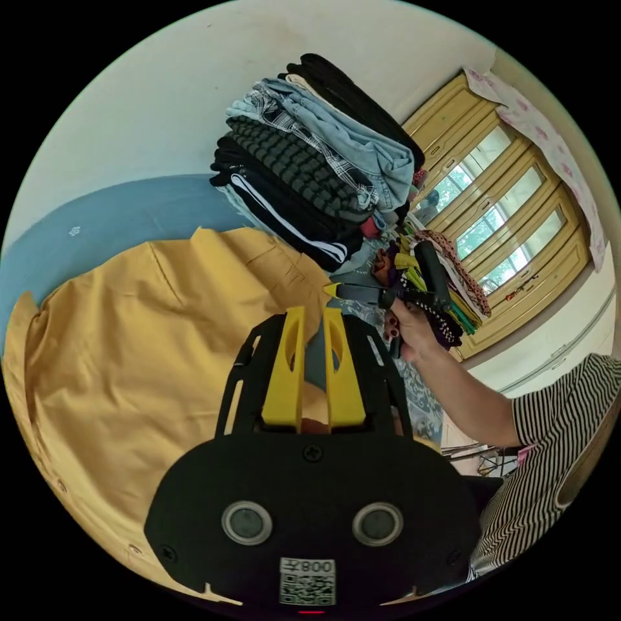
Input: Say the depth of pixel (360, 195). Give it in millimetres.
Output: 290 millimetres
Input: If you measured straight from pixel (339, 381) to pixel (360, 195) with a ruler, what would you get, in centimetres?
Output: 34.1 centimetres
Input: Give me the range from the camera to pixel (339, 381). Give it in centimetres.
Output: 7.6 centimetres
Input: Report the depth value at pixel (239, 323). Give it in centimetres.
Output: 23.2 centimetres
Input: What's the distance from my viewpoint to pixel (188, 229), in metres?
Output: 0.273 metres
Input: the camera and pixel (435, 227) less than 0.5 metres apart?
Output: No
